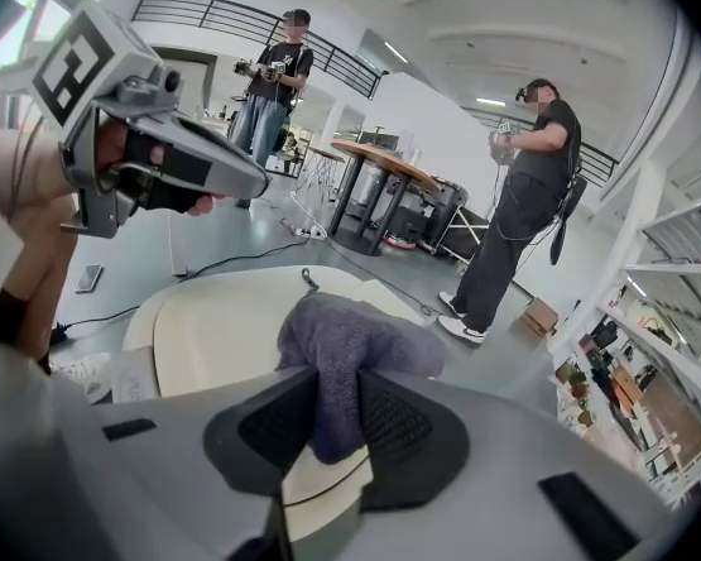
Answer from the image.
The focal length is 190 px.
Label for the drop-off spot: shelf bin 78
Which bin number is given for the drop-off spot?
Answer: The drop-off spot is shelf bin number 78.
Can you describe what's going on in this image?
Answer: A gripper holds a soft fabric item over a pale seat while another gripper is held at the left, and two people stand in a bright indoor space with devices in their hands.
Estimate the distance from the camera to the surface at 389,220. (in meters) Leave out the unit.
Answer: 1.5
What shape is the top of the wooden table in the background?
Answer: Round
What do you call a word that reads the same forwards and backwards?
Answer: A word that reads the same in both directions is called a palindrome.
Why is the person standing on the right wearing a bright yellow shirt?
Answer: The person on the right is actually wearing a black shirt, not a yellow one.
